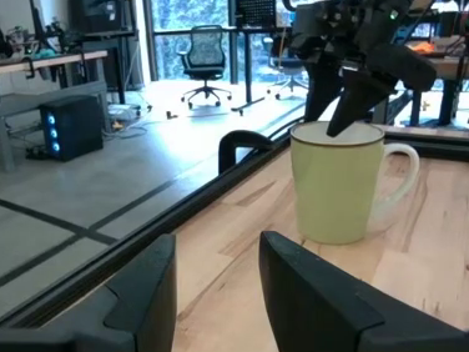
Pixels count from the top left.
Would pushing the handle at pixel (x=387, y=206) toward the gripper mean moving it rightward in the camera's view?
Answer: no
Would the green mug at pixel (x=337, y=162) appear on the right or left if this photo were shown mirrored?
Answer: left
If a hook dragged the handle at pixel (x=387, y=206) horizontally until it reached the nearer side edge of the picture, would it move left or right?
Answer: right
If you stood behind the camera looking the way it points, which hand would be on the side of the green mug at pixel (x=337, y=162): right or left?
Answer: right
